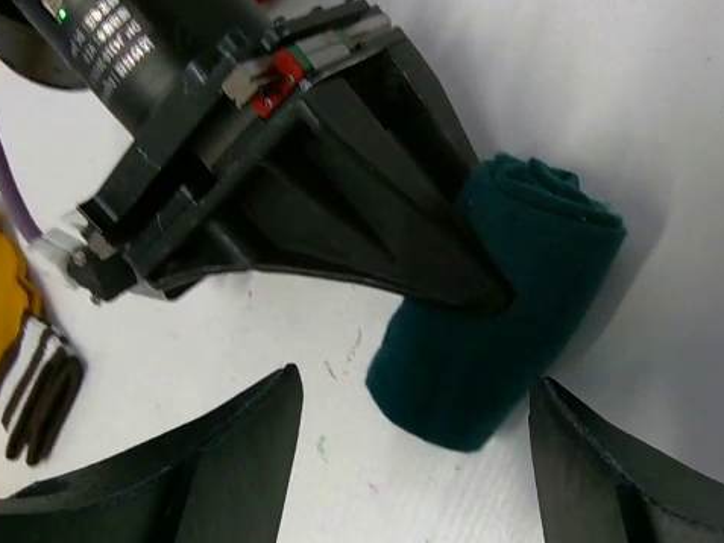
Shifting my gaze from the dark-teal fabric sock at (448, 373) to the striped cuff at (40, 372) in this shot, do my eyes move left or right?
left
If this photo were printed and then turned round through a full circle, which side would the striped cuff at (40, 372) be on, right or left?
left
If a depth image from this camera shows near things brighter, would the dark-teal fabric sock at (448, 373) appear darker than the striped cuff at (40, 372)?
no
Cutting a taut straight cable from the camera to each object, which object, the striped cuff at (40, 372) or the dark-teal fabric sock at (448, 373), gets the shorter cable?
the dark-teal fabric sock
